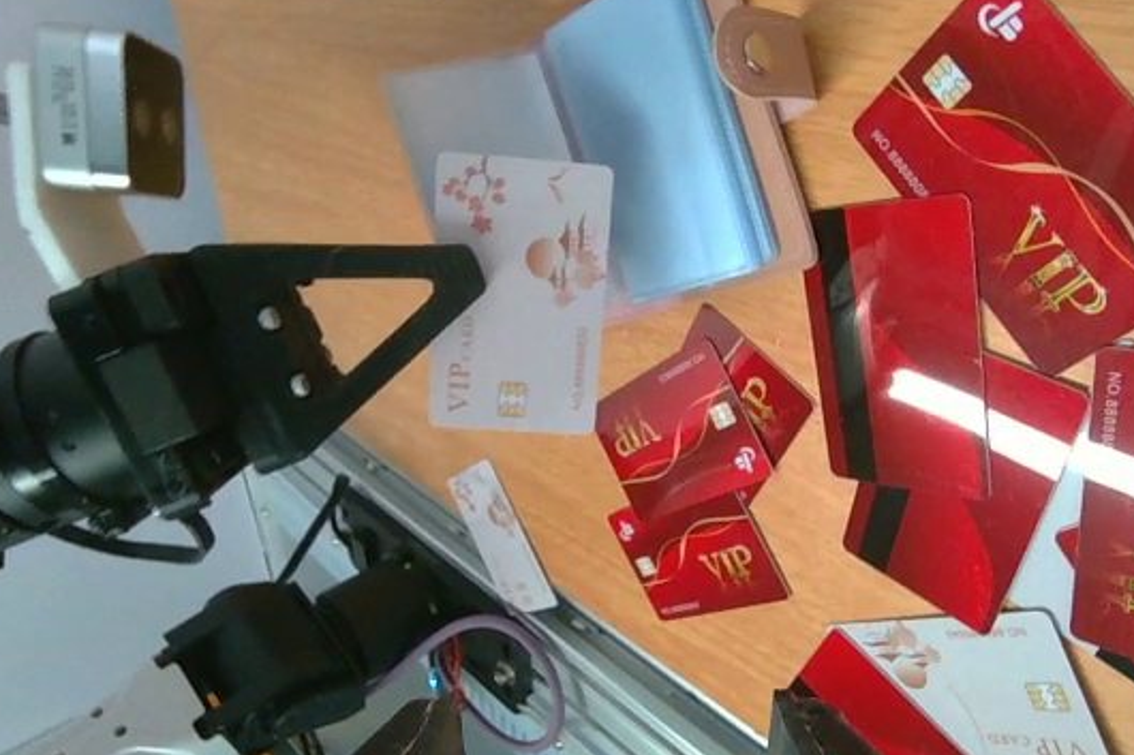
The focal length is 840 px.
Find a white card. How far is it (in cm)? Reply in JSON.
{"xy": [514, 364], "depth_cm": 27.1}
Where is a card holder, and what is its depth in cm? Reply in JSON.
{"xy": [623, 86], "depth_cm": 26.5}
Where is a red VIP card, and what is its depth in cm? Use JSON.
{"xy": [1098, 229], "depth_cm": 19.3}
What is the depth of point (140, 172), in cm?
23.3
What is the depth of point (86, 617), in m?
0.72
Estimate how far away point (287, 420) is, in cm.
24.5
